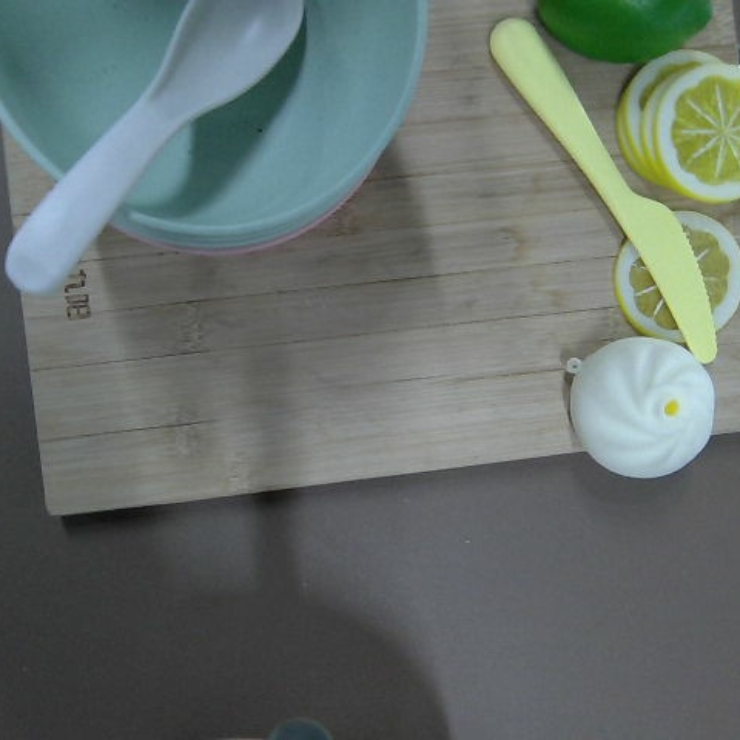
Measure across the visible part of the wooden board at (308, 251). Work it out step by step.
Real size ≈ 23.9 cm
Edge pixels: (75, 281), (606, 213)
Size in the image = √((606 - 75)² + (281 - 213)²) = 535 px
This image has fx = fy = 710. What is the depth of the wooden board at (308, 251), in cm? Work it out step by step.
Distance = focal length × real size / size in the image = 710 × 23.9 / 535 = 31.7 cm
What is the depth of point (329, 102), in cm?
26.1
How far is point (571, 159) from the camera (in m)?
0.323
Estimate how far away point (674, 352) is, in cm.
29.7
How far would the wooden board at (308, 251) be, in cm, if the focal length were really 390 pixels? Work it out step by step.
Distance = focal length × real size / size in the image = 390 × 23.9 / 535 = 17.4 cm
